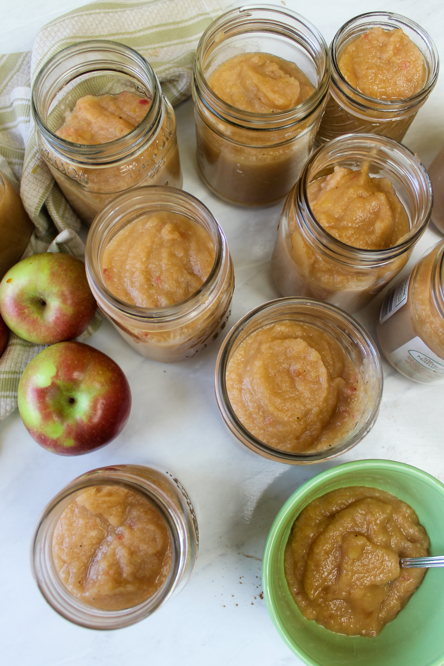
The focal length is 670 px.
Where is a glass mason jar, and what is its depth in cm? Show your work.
Pixel: (248, 134)
Edges: (244, 204), (270, 6)
Span in pixels = sqrt((270 - 244)^2 + (204 - 6)^2) = 200 px
True span ≈ 11.8 cm
Distance from the camera = focal length * true span / span in pixels = 670 * 11.8 / 200 = 39.5 cm
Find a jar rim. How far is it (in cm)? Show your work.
Pixel: (319, 311)
Edges: (258, 453), (331, 304)
Span in pixels = sqrt((331 - 258)^2 + (453 - 304)^2) = 166 px
True span ≈ 8.9 cm
Distance from the camera = focal length * true span / span in pixels = 670 * 8.9 / 166 = 35.9 cm
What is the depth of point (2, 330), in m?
0.411
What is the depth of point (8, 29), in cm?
44.9
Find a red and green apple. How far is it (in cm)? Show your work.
Pixel: (73, 398)
Edges: (26, 367), (121, 429)
Span in pixels = sqrt((121 - 26)^2 + (429 - 367)^2) = 113 px
True span ≈ 6.6 cm
Distance from the camera = focal length * true span / span in pixels = 670 * 6.6 / 113 = 39.1 cm
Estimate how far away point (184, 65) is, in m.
0.428
